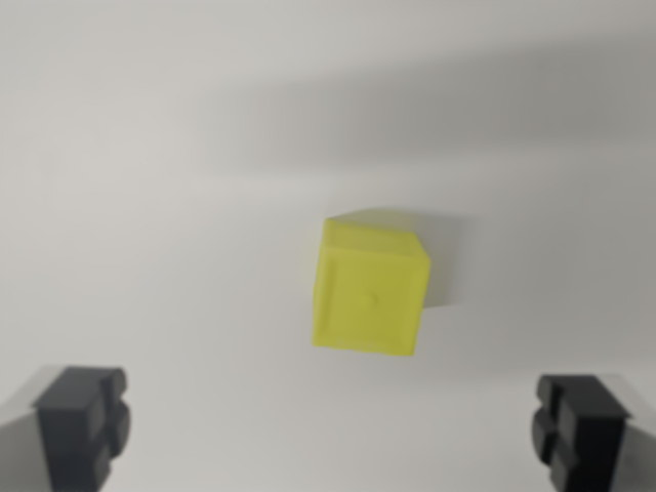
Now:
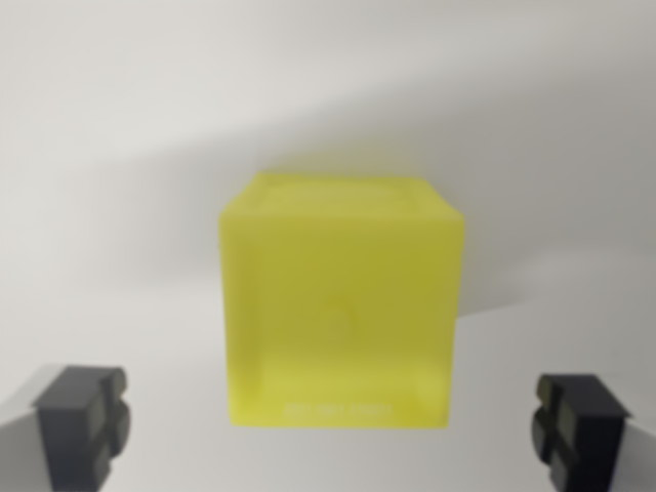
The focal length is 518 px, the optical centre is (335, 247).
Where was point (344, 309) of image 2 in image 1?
[373, 294]
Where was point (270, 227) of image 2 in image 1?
[345, 254]
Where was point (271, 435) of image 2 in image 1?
[310, 365]
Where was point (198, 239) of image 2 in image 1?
[288, 250]
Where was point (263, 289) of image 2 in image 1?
[337, 281]
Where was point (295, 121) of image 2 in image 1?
[350, 194]
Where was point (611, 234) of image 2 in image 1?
[509, 271]
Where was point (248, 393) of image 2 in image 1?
[322, 329]
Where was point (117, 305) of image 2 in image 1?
[236, 281]
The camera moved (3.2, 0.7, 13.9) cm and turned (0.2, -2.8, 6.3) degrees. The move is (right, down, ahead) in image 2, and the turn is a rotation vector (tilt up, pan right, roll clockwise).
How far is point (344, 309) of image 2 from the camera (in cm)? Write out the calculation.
In image 1: (373, 294)
Lens distortion: small
Without the rotation = (373, 294) rotated by (-0.2, 2.8, -6.3) degrees = (404, 290)
Disparity in x = 404 - 344 = 60 px
Pixels from centre = 404 - 335 = 69 px
Depth = (focal length * move right - pixels from centre * move ahead) / disparity = (518 * 3.2 - 69 * 13.9) / 60 = (1657.6 - 959.1) / 60 = 698.5 / 60 = 11.6 cm
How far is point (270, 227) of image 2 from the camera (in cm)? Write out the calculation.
In image 1: (345, 254)
Lens distortion: small
Without the rotation = (345, 254) rotated by (-0.2, 2.8, -6.3) degrees = (371, 253)
Disparity in x = 371 - 270 = 101 px
Pixels from centre = 371 - 335 = 36 px
Depth = (focal length * move right - pixels from centre * move ahead) / disparity = (518 * 3.2 - 36 * 13.9) / 101 = (1657.6 - 500.4) / 101 = 1157.2 / 101 = 11.5 cm
